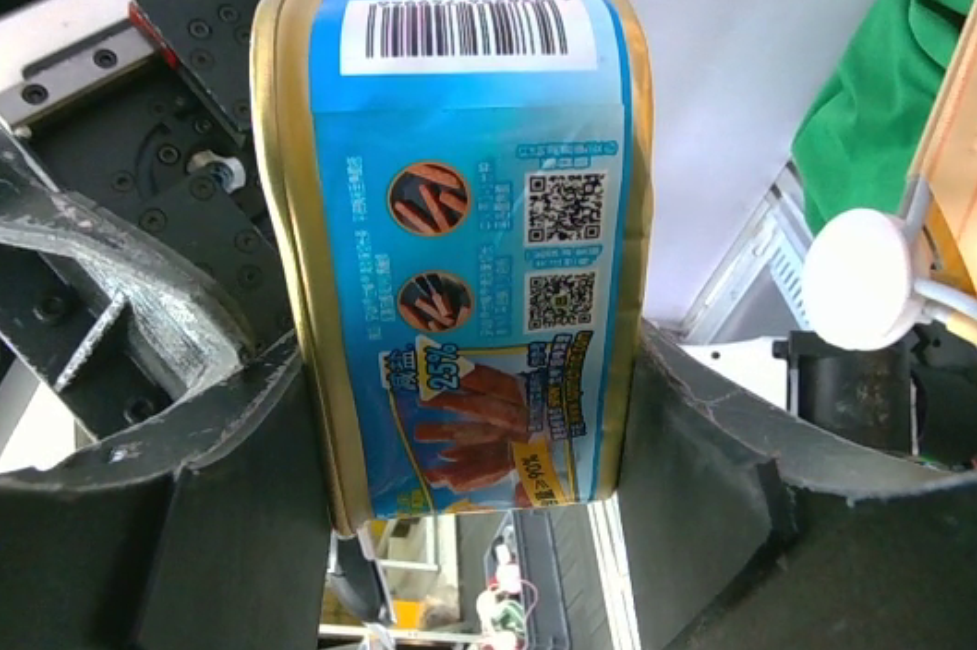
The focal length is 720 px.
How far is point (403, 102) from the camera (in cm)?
9.0
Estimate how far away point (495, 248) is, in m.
0.10
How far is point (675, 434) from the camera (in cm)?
9.0
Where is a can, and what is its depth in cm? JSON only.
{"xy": [455, 124], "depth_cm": 9.1}
